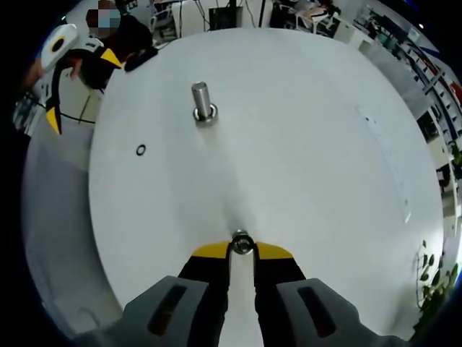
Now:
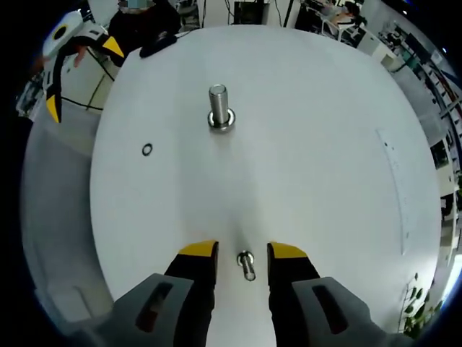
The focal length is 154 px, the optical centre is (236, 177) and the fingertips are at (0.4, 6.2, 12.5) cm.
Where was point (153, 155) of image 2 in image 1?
[146, 155]
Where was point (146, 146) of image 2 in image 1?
[140, 147]
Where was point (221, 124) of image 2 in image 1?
[205, 117]
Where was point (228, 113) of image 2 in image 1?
[211, 107]
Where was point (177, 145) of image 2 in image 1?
[168, 142]
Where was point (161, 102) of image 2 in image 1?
[150, 106]
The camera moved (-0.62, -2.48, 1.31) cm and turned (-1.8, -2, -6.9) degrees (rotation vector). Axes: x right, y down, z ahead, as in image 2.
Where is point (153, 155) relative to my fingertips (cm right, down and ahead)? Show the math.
In image 1: (146, 155)
Lens distortion: too large to triangulate
Depth ≈ 18.6 cm
Right of the camera ≈ -11.2 cm
Down from the camera ≈ -3.0 cm
From the fingertips = (right, down, depth) - fingertips = (-11.2, -3.0, 18.6) - (0.4, 6.2, 12.5) = (-11.6, -9.2, 6.1) cm
Would the fingertips close on that exact spot? no
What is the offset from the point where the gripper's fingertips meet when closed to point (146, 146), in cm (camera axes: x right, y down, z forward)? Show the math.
In image 1: (140, 147)
Lens distortion: too large to triangulate
Depth ≈ 18.9 cm
Right of the camera ≈ -12.7 cm
Down from the camera ≈ -4.4 cm
From the fingertips = (right, down, depth) - fingertips = (-12.7, -4.4, 18.9) - (0.4, 6.2, 12.5) = (-13.1, -10.6, 6.4) cm
Would the fingertips close on that exact spot? no
